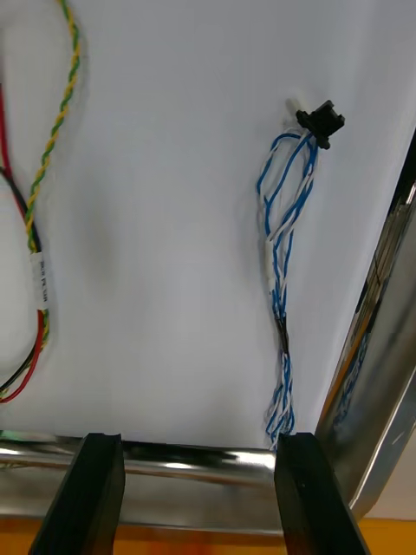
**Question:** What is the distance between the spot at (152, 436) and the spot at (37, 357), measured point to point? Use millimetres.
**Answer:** 69

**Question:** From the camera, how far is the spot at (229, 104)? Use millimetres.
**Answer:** 112

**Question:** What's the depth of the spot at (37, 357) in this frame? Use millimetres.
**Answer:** 147

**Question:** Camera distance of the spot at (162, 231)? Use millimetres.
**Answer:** 129

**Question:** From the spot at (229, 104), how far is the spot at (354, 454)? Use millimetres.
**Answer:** 150

